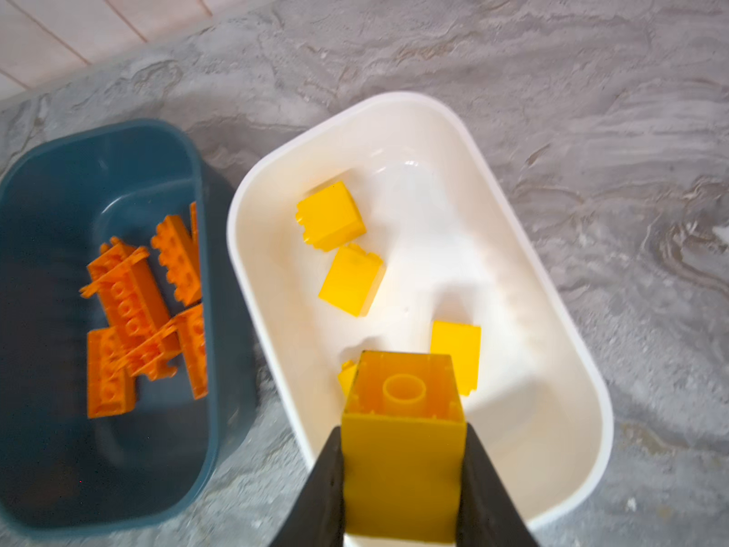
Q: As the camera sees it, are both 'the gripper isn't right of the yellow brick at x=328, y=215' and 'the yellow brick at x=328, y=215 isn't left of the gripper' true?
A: no
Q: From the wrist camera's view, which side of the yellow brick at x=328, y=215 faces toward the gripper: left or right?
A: right
